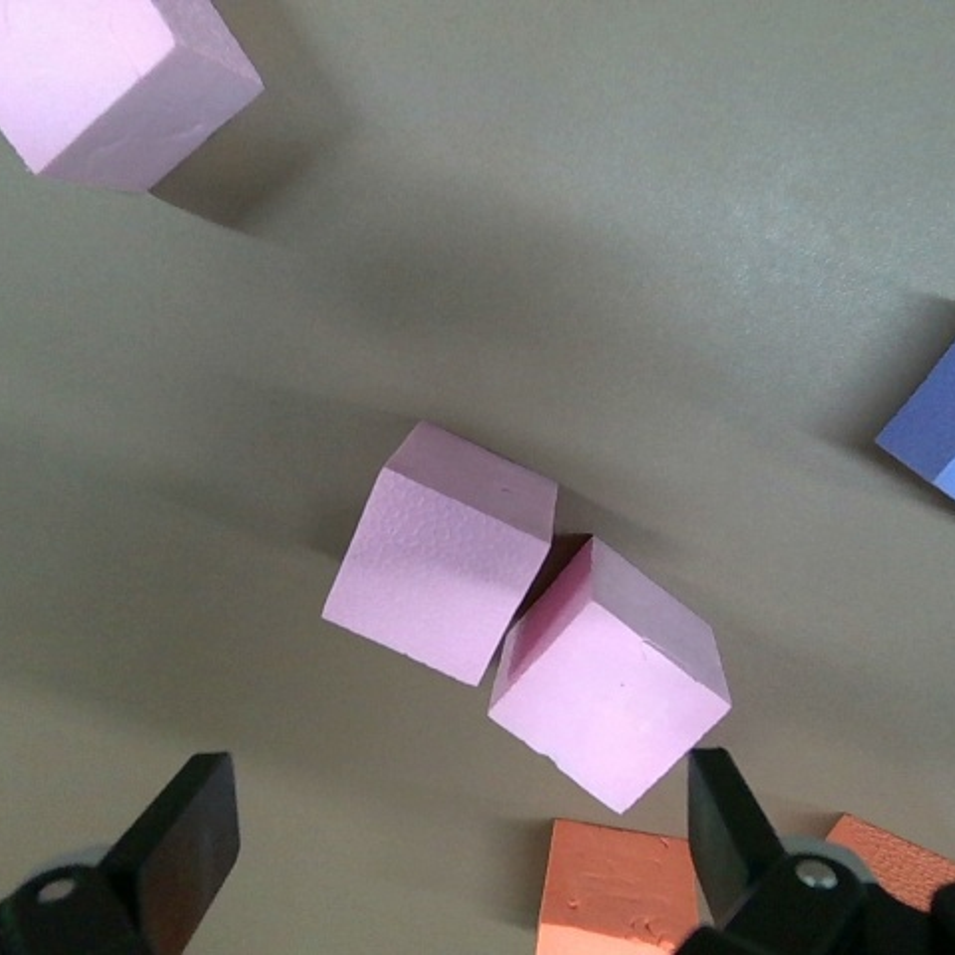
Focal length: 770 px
Would you need to slide right to line up with the pink block at x=609, y=677? Write 1 for yes and 0 for no. Answer: 1
Would you need to slide right to line up with the orange block at x=617, y=884? Write 1 for yes and 0 for no. Answer: 1
lateral/vertical alignment correction for the pink foam cube at x=454, y=536
No need to be exact. Say it as you would aloud. Answer: Left: one centimetre / up: three centimetres
How far does the hand need to go straight ahead to be even with the orange block at x=617, y=884? No need to be exact. Say it as you would aloud. Answer: Fourteen centimetres
If the hand keeps moving straight where it points, how far until the fingertips are level with the pink foam cube at x=454, y=536? No need to be exact. Say it as you would aloud. Answer: Nine centimetres
